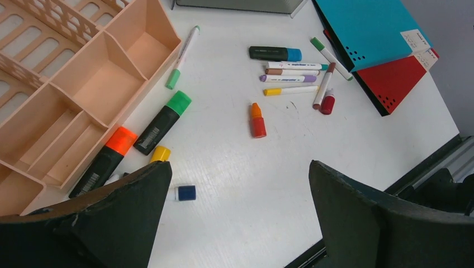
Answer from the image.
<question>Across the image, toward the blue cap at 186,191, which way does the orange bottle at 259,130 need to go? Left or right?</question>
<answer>left</answer>
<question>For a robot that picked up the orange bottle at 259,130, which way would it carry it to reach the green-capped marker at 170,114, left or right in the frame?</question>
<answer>left</answer>
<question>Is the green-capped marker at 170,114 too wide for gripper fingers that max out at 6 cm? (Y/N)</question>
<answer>N</answer>
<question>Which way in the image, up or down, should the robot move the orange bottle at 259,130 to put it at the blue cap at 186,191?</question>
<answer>down</answer>
